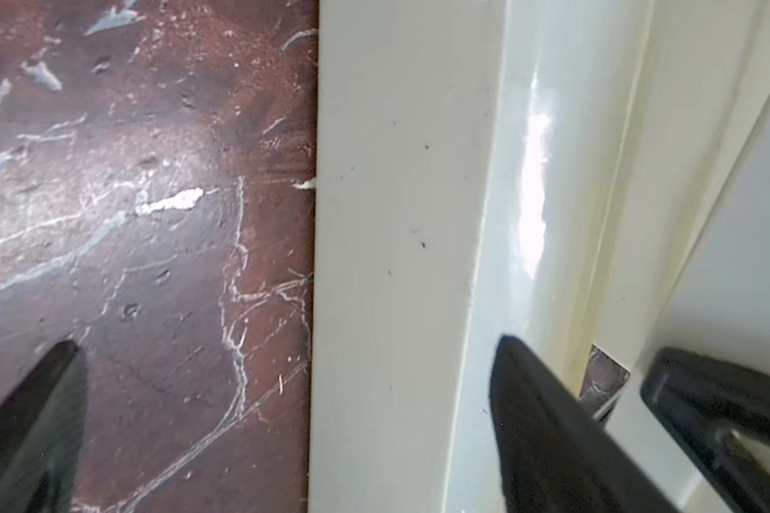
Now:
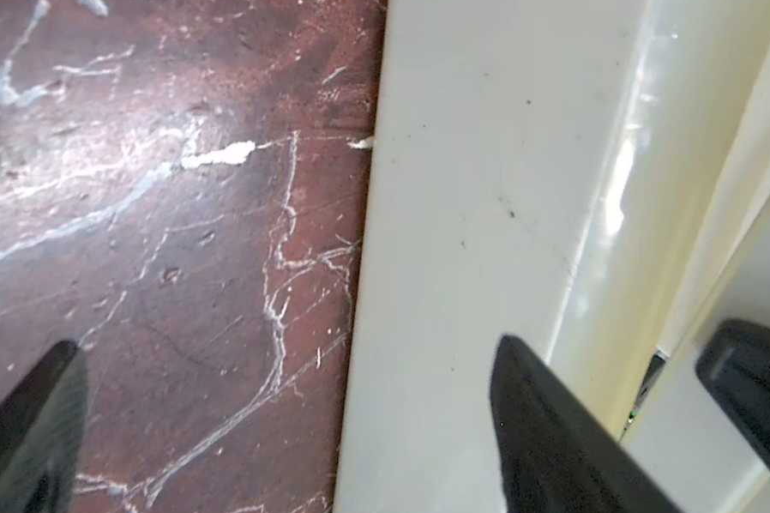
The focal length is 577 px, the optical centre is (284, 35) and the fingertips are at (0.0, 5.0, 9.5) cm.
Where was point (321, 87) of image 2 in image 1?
[263, 136]
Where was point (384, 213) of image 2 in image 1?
[328, 247]
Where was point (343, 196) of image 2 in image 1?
[292, 232]
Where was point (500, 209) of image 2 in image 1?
[415, 241]
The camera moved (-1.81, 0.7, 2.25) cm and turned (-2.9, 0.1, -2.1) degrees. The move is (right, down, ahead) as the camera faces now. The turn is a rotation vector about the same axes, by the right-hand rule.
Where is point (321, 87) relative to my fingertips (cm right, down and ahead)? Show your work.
In image 1: (263, 136)
Lens distortion: small
Without the rotation = (263, 136) rotated by (2.9, -0.1, 2.1) degrees = (259, 105)
Parallax in x = 259 − 321 = -62 px
Pixels from centre = 259 − 284 = -25 px
Depth = (focal length × move right − pixels from centre × move ahead) ÷ parallax = (577 × (-1.81) − (-25) × 2.25) ÷ (-62) = (-1044.37 − (-56.25)) ÷ (-62) = -988.12 ÷ (-62) = 15.9 cm
Right of the camera = (x − centre x) × depth ÷ focal length = (321 − 284) × 15.9 ÷ 577 = 1.0 cm
Down from the camera = (y − centre y) × depth ÷ focal length = (87 − 35) × 15.9 ÷ 577 = 1.4 cm
From the fingertips = (right, down, depth) − fingertips = (1.0, 1.4, 15.9) − (0.0, 5.0, 9.5) = (1.0, -3.6, 6.4) cm
Would the fingertips close on that exact spot? no
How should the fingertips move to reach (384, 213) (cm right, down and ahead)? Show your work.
In image 1: (328, 247)
Lens distortion: small
Without the rotation = (328, 247) rotated by (2.9, -0.1, 2.1) degrees = (319, 216)
Parallax in x = 319 − 384 = -65 px
Pixels from centre = 319 − 284 = 35 px
Depth = (focal length × move right − pixels from centre × move ahead) ÷ parallax = (577 × (-1.81) − 35 × 2.25) ÷ (-65) = (-1044.37 − 78.75) ÷ (-65) = -1123.12 ÷ (-65) = 17.3 cm
Right of the camera ≈ 3.0 cm
Down from the camera ≈ 5.0 cm
From the fingertips = (right, down, depth) − fingertips = (3.0, 5.0, 17.3) − (0.0, 5.0, 9.5) = (3.0, 0.0, 7.8) cm
Would the fingertips close on that exact spot? no
